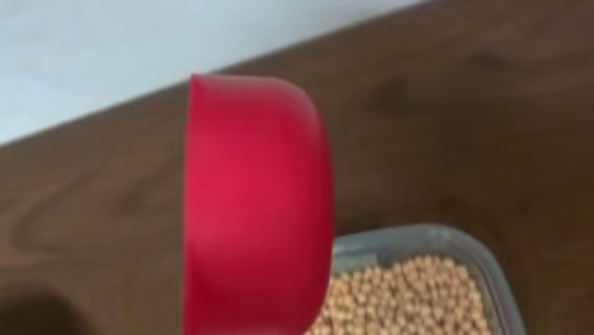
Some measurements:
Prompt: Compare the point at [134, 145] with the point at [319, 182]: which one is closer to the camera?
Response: point at [319, 182]

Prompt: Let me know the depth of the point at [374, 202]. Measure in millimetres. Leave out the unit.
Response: 458

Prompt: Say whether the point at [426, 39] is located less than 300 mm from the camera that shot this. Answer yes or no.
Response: No.

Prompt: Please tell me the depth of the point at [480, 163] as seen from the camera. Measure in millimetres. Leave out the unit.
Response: 460

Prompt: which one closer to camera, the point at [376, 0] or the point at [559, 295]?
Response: point at [559, 295]

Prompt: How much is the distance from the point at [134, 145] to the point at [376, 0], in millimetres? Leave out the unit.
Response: 235

